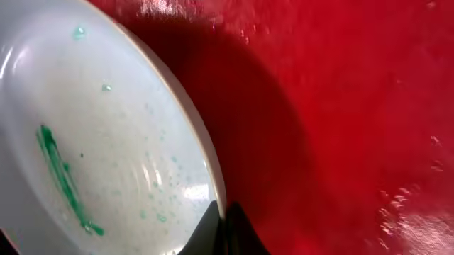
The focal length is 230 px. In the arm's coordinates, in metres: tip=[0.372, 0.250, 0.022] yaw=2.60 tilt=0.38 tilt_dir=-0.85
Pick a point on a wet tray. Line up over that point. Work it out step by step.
Wet tray: pixel (355, 106)
Where the gripper would land: (243, 178)
Offset right in the image: about 0.045 m
Offset up in the image: about 0.042 m
Image right, in the arm's axes = (cos(yaw), sin(yaw)) = (cos(2.60), sin(2.60)) = (-0.857, 0.516)
Image up, in the arm's axes = (-sin(yaw), cos(yaw)) = (-0.516, -0.857)
Move = offset right * image right + offset up * image up = 0.045 * (-0.857, 0.516) + 0.042 * (-0.516, -0.857) = (-0.060, -0.013) m
New position = tip + move = (0.372, 0.250) + (-0.060, -0.013) = (0.312, 0.237) m
Distance to move = sqrt((-0.060)^2 + (-0.013)^2) = 0.061 m
Lined up to begin with (within 0.02 m)? 0.061 >= 0.02, so no
